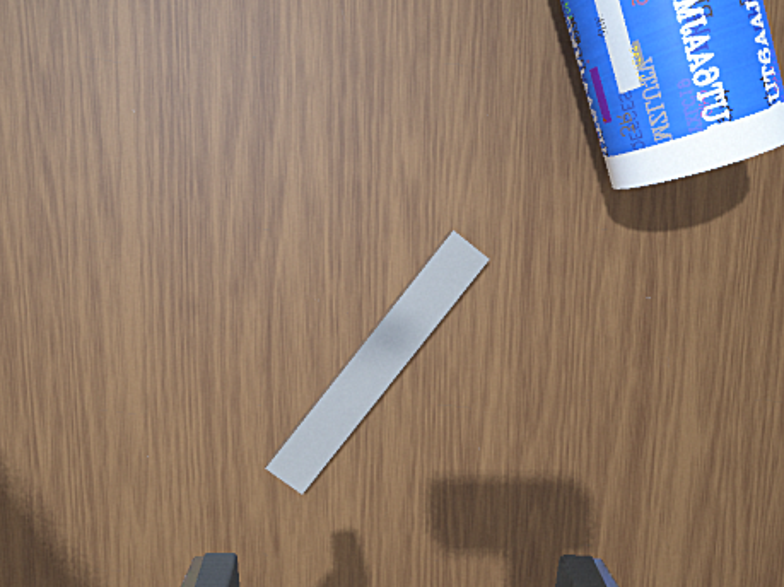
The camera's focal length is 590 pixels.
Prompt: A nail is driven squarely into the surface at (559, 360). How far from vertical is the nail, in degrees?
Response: 0

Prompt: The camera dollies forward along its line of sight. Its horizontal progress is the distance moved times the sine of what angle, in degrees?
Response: 11

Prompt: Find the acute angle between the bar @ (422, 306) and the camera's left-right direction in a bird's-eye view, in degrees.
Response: 51

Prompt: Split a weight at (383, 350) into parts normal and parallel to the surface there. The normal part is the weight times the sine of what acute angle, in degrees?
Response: 90

